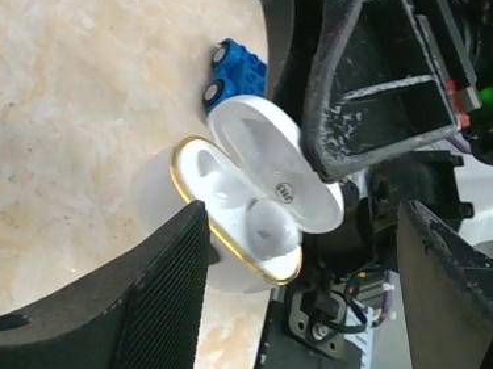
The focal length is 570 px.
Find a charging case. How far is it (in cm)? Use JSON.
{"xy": [246, 173], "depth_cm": 16.9}
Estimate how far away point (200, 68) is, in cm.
52.4
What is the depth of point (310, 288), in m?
0.498
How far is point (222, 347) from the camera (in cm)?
41.8
